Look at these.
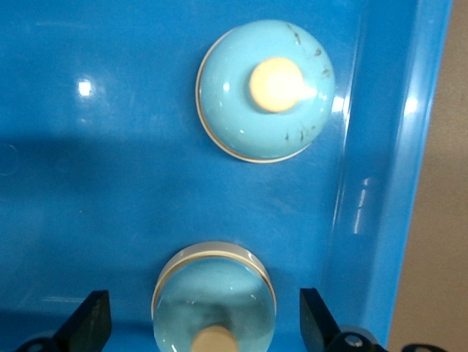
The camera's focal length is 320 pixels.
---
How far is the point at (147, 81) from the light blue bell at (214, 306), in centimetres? 11.0
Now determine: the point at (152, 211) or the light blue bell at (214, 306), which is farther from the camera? point at (152, 211)
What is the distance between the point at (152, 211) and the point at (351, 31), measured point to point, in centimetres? 13.6
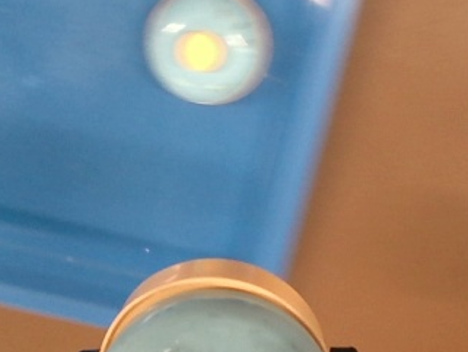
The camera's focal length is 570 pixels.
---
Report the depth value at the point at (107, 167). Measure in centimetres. 34.4
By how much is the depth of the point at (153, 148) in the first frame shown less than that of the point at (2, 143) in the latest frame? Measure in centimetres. 18.1
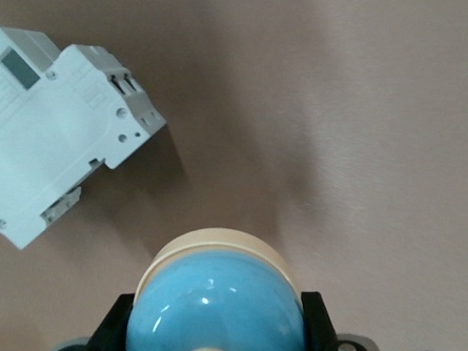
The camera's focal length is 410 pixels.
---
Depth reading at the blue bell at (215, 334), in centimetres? 11.7
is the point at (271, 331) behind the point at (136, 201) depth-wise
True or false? false
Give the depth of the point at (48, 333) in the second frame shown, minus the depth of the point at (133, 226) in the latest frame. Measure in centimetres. 18.8
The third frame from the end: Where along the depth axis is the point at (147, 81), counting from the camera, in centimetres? 15.8
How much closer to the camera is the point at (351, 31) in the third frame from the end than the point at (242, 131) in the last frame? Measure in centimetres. 2.5
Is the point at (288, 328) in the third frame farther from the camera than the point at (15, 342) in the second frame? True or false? false
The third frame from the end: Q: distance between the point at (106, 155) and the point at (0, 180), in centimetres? 5.7
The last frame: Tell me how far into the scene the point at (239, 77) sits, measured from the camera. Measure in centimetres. 17.9
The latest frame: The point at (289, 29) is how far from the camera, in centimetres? 17.3
